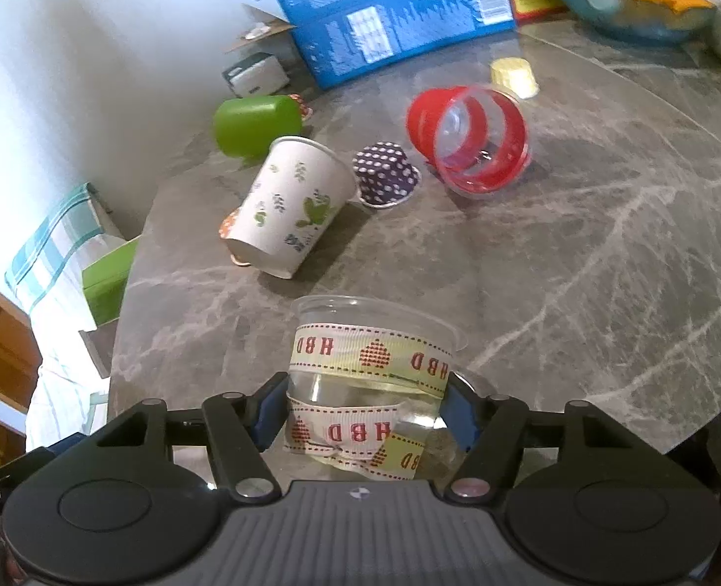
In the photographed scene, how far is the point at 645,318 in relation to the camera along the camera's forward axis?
150mm

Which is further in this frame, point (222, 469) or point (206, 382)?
point (206, 382)

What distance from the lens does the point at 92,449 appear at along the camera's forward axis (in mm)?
57

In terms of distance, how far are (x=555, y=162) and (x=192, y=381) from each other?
312mm

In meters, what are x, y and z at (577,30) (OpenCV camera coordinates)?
(0.309, -0.377, 0.357)

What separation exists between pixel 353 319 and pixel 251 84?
1.870 feet

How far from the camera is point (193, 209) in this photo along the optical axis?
0.40 m

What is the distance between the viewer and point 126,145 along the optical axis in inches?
26.01

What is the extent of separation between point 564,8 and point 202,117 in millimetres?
735

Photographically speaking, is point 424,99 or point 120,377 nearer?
point 424,99

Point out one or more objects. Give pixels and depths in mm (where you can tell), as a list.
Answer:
- purple dotted liner (386, 173): 251 mm
- white paper cup (290, 210): 230 mm
- clear ribbon-wrapped cup (369, 383)
- red cup (473, 138): 248 mm

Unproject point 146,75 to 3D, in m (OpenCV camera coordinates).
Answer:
(-0.442, -0.446, 0.566)

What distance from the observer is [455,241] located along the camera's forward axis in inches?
8.91

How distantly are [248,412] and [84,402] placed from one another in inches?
43.57

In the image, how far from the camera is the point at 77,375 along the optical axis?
2.787 ft

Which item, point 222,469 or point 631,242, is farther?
point 631,242

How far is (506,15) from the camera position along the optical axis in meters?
0.40

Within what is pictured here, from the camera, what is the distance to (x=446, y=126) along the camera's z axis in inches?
7.91
